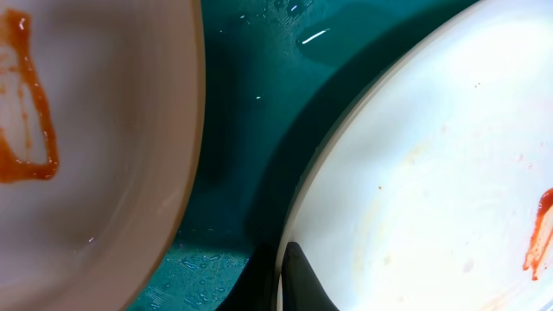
### is the spot at (98,104) further away than 3.5 cm from cam
yes

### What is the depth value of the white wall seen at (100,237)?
I don't see a white wall.

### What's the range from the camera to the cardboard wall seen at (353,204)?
No cardboard wall in view, so I can't say.

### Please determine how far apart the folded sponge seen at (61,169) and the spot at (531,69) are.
I don't see the folded sponge anywhere in the frame.

